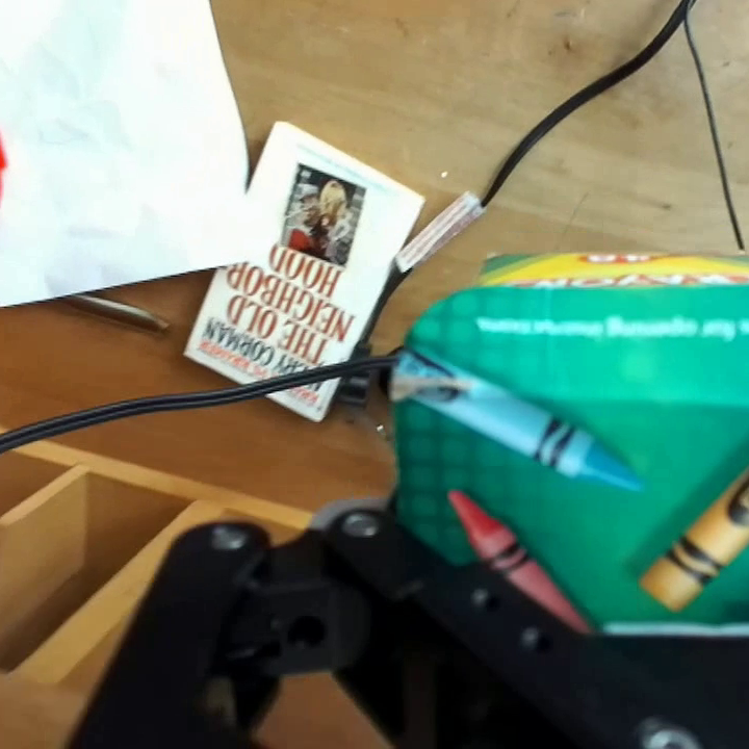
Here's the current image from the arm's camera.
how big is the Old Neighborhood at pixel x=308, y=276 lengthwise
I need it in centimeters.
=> 16.9 cm
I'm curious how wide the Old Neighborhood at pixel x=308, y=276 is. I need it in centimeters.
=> 9.1 cm
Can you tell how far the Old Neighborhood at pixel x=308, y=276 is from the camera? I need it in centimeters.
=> 51.4 cm
